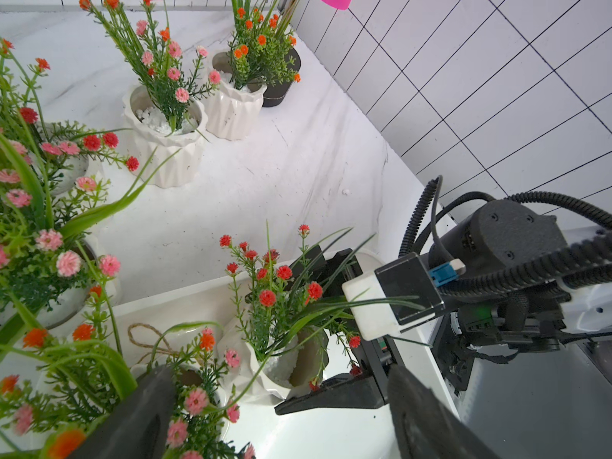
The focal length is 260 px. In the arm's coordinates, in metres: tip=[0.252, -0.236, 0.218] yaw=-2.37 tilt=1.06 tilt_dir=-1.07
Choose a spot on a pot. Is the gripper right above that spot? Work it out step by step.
Pot: pixel (176, 173)
Spot straight below the gripper: (186, 387)
Error right in the picture ≈ -0.051 m
Error up in the picture ≈ 0.209 m
Picture right, in the arm's axes = (cos(yaw), sin(yaw)) = (cos(-2.37), sin(-2.37)) = (-0.717, -0.697)
Picture up, in the arm's axes = (-sin(yaw), cos(yaw)) = (0.697, -0.717)
Move = error right * picture right + error up * picture up = -0.051 * (-0.717, -0.697) + 0.209 * (0.697, -0.717) = (0.182, -0.114) m
Goal = tip + move = (0.252, -0.236) + (0.182, -0.114) = (0.434, -0.350) m
Distance to move = sqrt(0.182^2 + (-0.114)^2) = 0.215 m
Lined up (within 0.02 m)? 0.215 >= 0.02, so no
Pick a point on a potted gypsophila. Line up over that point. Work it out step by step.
Potted gypsophila: pixel (163, 109)
Spot straight below the gripper: (186, 387)
Error right in the picture ≈ -0.075 m
Error up in the picture ≈ 0.231 m
Picture right, in the arm's axes = (cos(yaw), sin(yaw)) = (cos(-2.37), sin(-2.37)) = (-0.717, -0.697)
Picture up, in the arm's axes = (-sin(yaw), cos(yaw)) = (0.697, -0.717)
Move = error right * picture right + error up * picture up = -0.075 * (-0.717, -0.697) + 0.231 * (0.697, -0.717) = (0.215, -0.113) m
Goal = tip + move = (0.252, -0.236) + (0.215, -0.113) = (0.467, -0.349) m
Distance to move = sqrt(0.215^2 + (-0.113)^2) = 0.243 m
Already lined up (within 0.02 m)? 0.243 >= 0.02, so no
